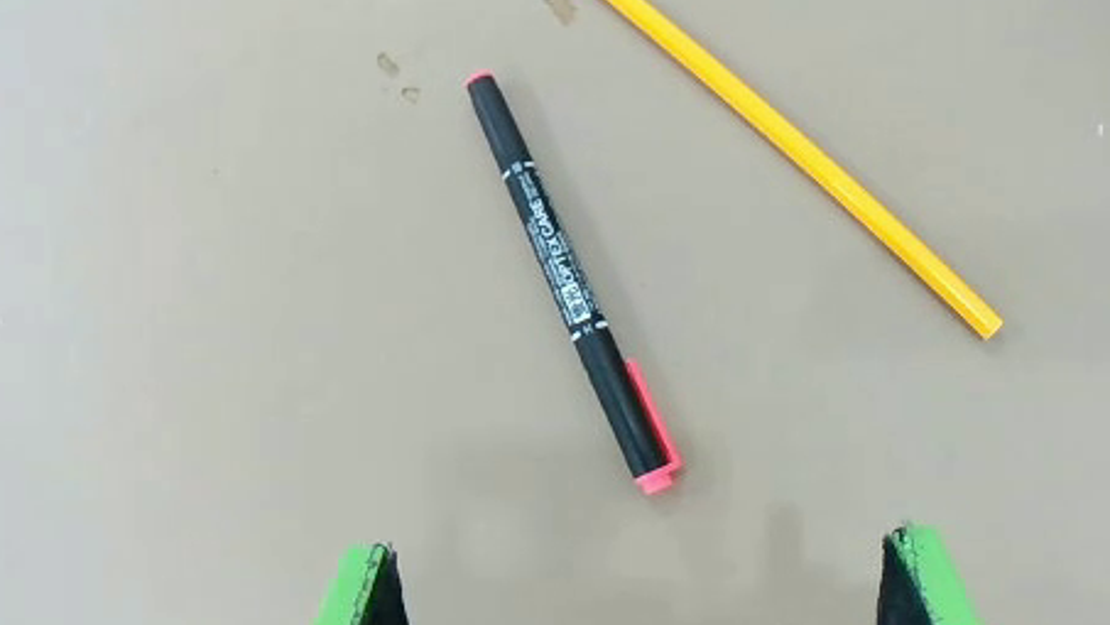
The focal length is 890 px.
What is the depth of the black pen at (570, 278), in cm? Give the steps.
Physical size ≈ 13.3 cm
Edge pixels: (480, 75), (664, 490)
Size in the image = √((664 − 480)² + (490 − 75)²) = 454 px
Depth = focal length × physical size / size in the image = 890 × 13.3 / 454 = 26.1 cm
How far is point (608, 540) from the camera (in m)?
0.247
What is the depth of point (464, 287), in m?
0.262
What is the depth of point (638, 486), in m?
0.247
